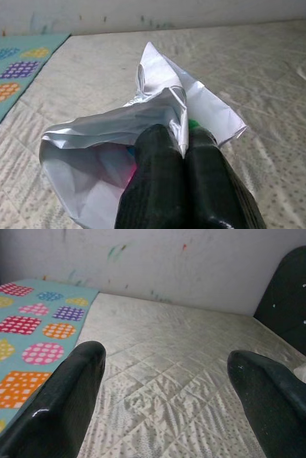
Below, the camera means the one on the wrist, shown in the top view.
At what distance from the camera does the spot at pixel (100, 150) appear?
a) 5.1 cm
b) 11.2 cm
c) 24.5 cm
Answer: b)
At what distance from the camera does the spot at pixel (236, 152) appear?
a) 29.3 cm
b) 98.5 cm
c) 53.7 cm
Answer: c)
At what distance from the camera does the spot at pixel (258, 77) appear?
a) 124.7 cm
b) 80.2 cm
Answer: b)
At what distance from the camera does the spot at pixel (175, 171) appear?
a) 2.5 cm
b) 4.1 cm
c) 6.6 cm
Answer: c)
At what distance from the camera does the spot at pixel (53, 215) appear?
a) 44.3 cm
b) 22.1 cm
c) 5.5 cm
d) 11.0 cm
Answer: a)
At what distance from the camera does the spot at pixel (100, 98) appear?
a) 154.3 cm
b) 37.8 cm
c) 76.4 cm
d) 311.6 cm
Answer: c)
